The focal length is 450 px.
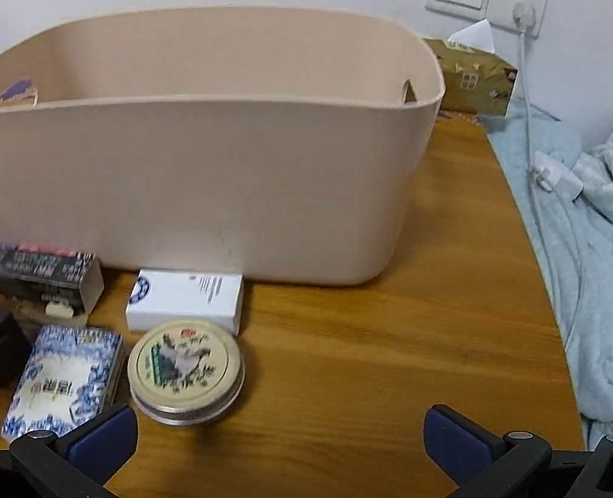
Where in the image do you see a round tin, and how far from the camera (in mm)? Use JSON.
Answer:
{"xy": [186, 369], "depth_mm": 188}

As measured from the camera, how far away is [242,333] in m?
0.232

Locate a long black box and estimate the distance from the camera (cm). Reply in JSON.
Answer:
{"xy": [26, 267], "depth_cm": 22.6}

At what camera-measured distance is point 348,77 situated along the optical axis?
1.147 feet

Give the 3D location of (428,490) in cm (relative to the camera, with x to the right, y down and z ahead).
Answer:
(5.5, 10.5, 17.2)

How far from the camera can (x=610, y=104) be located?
586 millimetres

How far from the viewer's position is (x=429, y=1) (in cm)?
54.8

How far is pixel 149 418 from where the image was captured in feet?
0.622

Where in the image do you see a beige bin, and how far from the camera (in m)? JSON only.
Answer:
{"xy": [183, 195], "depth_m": 0.204}

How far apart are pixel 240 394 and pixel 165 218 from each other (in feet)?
0.308

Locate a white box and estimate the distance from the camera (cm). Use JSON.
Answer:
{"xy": [186, 300], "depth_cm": 22.7}

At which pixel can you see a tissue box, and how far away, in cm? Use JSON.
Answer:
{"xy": [471, 74], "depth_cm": 44.7}

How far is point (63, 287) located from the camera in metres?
0.220

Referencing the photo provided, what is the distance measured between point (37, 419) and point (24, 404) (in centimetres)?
1.2

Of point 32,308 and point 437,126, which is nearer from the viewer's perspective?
point 32,308

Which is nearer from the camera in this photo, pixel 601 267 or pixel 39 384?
pixel 39 384

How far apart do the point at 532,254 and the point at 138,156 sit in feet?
0.879

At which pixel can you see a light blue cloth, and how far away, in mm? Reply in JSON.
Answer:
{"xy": [610, 255], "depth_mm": 424}

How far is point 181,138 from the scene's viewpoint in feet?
0.591

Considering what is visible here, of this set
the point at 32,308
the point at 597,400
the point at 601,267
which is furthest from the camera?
the point at 601,267

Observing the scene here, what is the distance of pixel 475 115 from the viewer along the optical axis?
1.591ft

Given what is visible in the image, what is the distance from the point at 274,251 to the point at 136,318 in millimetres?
81

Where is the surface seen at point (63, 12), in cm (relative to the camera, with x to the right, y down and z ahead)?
(-39.2, -40.8, 59.3)
